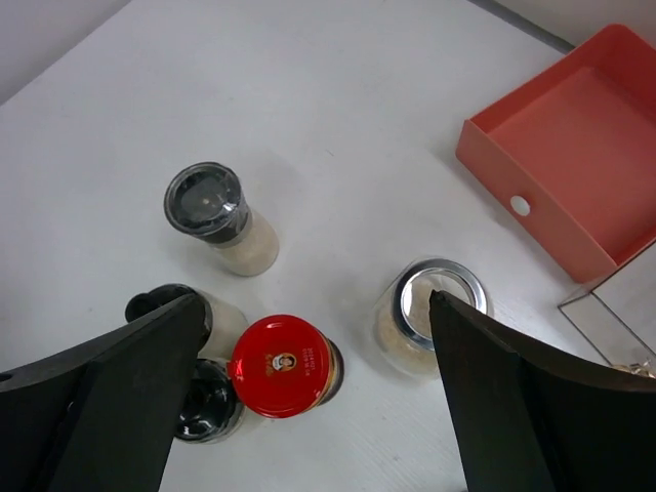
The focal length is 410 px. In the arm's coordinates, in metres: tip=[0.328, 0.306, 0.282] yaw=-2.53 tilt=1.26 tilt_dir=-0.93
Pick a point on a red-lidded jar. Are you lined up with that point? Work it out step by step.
Red-lidded jar: at (285, 369)
Going straight down, the gripper lands at: (354, 368)
Gap right in the image ≈ -0.037 m
Gap up in the image ≈ -0.012 m
Image right, in the arm's axes = (cos(yaw), sin(yaw)) = (cos(-2.53), sin(-2.53)) = (-0.819, -0.574)
Image up, in the arm's axes = (-sin(yaw), cos(yaw)) = (0.574, -0.819)
Move = gap right * image right + gap up * image up = -0.037 * (-0.819, -0.574) + (-0.012) * (0.574, -0.819) = (0.023, 0.031) m
Goal = tip + move = (0.328, 0.306) + (0.023, 0.031) = (0.351, 0.337) m
Length of the move = sqrt(0.023^2 + 0.031^2) = 0.039 m
Lined up (within 0.02 m)? 0.039 >= 0.02, so no
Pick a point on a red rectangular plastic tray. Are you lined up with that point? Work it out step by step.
Red rectangular plastic tray: at (566, 144)
Going straight down, the gripper lands at: (354, 368)
Gap right in the image ≈ 0.234 m
Gap up in the image ≈ 0.222 m
Image right, in the arm's axes = (cos(yaw), sin(yaw)) = (cos(-2.53), sin(-2.53)) = (-0.819, -0.574)
Image up, in the arm's axes = (-sin(yaw), cos(yaw)) = (0.574, -0.819)
Move = gap right * image right + gap up * image up = 0.234 * (-0.819, -0.574) + 0.222 * (0.574, -0.819) = (-0.064, -0.316) m
Goal = tip + move = (0.328, 0.306) + (-0.064, -0.316) = (0.264, -0.010) m
Length of the move = sqrt((-0.064)^2 + (-0.316)^2) = 0.322 m
Lined up (within 0.02 m)? 0.322 >= 0.02, so no
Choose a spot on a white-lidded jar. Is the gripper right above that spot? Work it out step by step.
White-lidded jar: at (402, 312)
Going straight down, the gripper lands at: (354, 368)
Gap right in the image ≈ 0.042 m
Gap up in the image ≈ 0.028 m
Image right, in the arm's axes = (cos(yaw), sin(yaw)) = (cos(-2.53), sin(-2.53)) = (-0.819, -0.574)
Image up, in the arm's axes = (-sin(yaw), cos(yaw)) = (0.574, -0.819)
Move = gap right * image right + gap up * image up = 0.042 * (-0.819, -0.574) + 0.028 * (0.574, -0.819) = (-0.018, -0.047) m
Goal = tip + move = (0.328, 0.306) + (-0.018, -0.047) = (0.310, 0.259) m
Length of the move = sqrt((-0.018)^2 + (-0.047)^2) = 0.050 m
Lined up (within 0.02 m)? 0.050 >= 0.02, so no
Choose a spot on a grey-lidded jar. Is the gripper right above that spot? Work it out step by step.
Grey-lidded jar: at (206, 205)
Going straight down, the gripper lands at: (354, 368)
Gap right in the image ≈ -0.102 m
Gap up in the image ≈ 0.109 m
Image right, in the arm's axes = (cos(yaw), sin(yaw)) = (cos(-2.53), sin(-2.53)) = (-0.819, -0.574)
Image up, in the arm's axes = (-sin(yaw), cos(yaw)) = (0.574, -0.819)
Move = gap right * image right + gap up * image up = -0.102 * (-0.819, -0.574) + 0.109 * (0.574, -0.819) = (0.146, -0.031) m
Goal = tip + move = (0.328, 0.306) + (0.146, -0.031) = (0.474, 0.275) m
Length of the move = sqrt(0.146^2 + (-0.031)^2) = 0.149 m
Lined up (within 0.02 m)? 0.149 >= 0.02, so no
